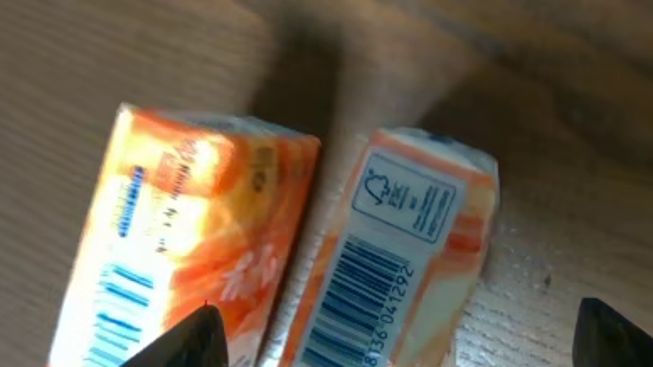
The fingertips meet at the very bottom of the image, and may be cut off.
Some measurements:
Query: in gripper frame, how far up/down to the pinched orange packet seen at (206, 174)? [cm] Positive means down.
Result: -2.5
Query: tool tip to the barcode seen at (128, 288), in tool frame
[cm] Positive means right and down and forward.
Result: (-5.0, -0.4, +1.2)
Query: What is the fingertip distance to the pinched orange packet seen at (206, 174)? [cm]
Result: 4.7
